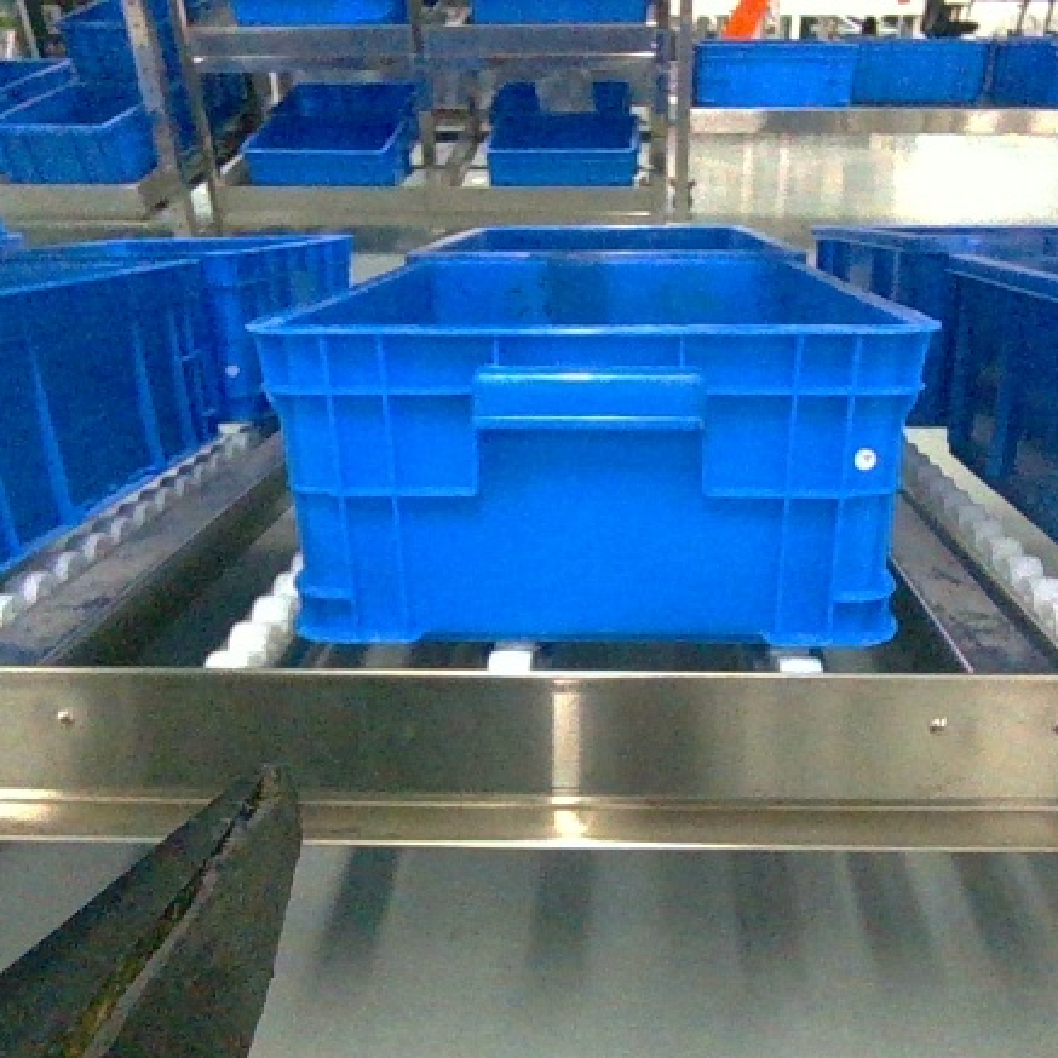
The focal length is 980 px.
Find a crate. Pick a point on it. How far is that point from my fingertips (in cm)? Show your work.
Where the fingertips would meet: at (683, 822), depth ~ 10.1 cm
Crate: at (594, 437), depth ~ 46.1 cm
Forward = object depth - fingertip depth = 46.1 - 10.1 = 36.0 cm
Right of the fingertips ~ -1.0 cm
Down from the fingertips ~ -10.1 cm
Total distance = sqrt(forward**2 + right**2 + down**2) = sqrt(36.0**2 + (-1.0)**2 + (-10.1)**2) = 37.4 cm
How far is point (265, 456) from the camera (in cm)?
83.8
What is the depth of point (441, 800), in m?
0.43
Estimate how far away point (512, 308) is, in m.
0.86
